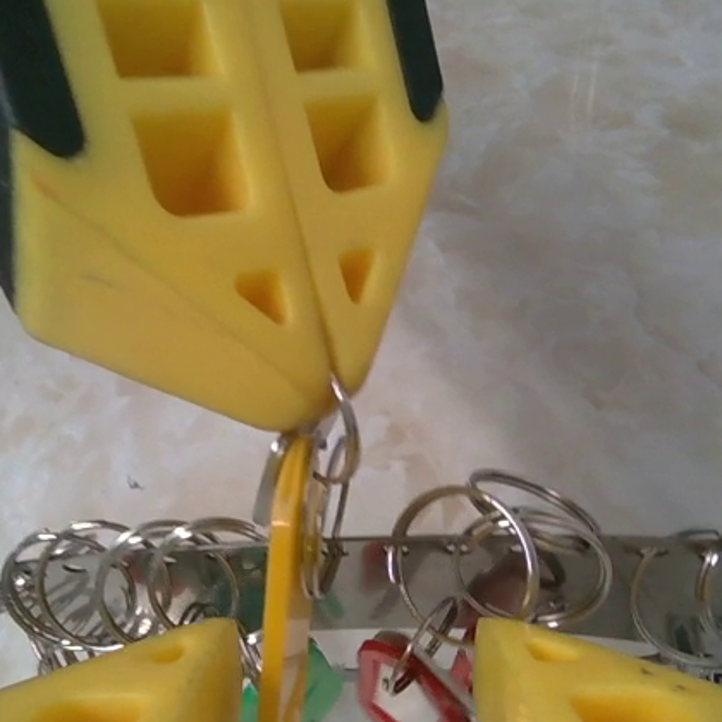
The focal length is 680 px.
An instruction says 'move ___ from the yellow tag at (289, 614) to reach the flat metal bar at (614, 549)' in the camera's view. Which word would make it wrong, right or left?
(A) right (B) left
B
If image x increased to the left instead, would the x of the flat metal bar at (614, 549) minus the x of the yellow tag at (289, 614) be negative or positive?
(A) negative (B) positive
A
